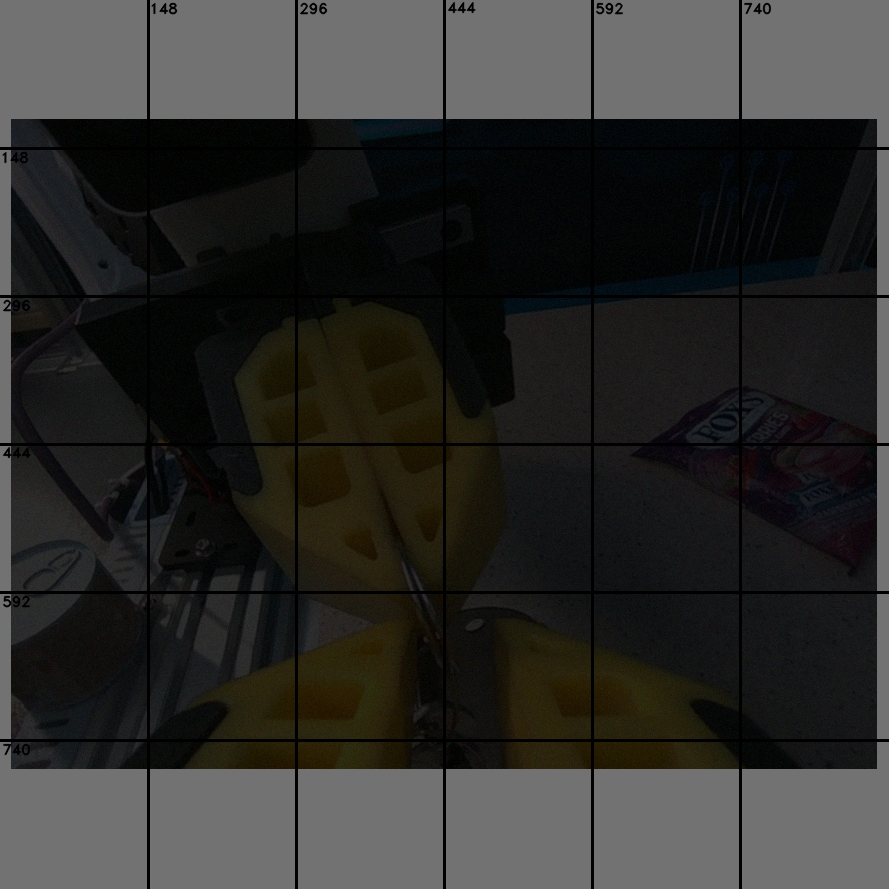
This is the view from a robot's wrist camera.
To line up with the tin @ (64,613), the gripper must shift left.
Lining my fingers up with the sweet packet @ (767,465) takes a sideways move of twenty-three centimetres right.
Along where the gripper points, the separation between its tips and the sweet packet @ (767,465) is twenty-six centimetres.
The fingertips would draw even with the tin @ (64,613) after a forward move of fourteen centimetres.
